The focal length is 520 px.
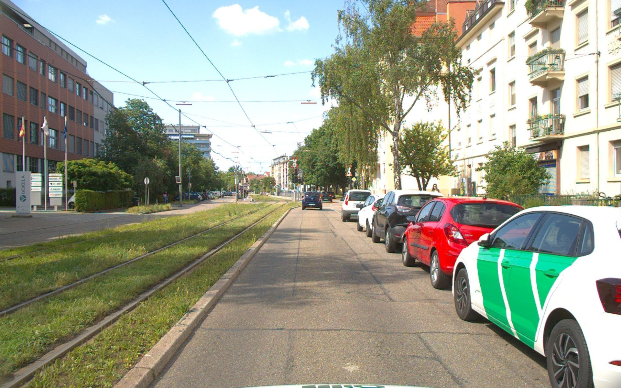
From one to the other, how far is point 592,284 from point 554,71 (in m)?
27.0

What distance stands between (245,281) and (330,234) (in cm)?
1023

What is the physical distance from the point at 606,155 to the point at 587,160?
6.79ft

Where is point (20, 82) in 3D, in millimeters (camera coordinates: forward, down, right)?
(62542, -12337, -35379)

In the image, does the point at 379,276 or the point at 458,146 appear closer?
the point at 379,276

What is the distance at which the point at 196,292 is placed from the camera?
7.38 m

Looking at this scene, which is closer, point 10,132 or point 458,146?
point 458,146

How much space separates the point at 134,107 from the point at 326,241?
61832 millimetres

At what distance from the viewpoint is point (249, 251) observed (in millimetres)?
12422

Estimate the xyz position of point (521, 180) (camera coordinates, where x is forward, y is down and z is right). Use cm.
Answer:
(2147, -39, 846)

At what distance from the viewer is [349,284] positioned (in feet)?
28.3

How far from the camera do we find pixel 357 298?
7.55 meters

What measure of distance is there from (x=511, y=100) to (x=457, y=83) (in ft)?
43.3

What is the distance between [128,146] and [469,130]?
46.1m

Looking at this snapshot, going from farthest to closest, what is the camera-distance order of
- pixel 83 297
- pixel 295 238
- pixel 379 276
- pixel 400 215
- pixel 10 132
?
1. pixel 10 132
2. pixel 295 238
3. pixel 400 215
4. pixel 379 276
5. pixel 83 297

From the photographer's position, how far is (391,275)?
31.9ft

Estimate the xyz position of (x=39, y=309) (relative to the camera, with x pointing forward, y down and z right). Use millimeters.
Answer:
(6569, 1420, -3470)

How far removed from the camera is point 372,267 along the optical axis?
10.7 m

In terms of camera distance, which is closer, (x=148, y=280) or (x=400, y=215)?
(x=148, y=280)

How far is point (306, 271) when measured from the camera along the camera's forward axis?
9.96 meters

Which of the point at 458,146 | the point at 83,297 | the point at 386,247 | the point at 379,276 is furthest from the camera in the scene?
the point at 458,146

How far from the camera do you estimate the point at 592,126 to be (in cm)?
2510

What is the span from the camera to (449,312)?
6.66 meters
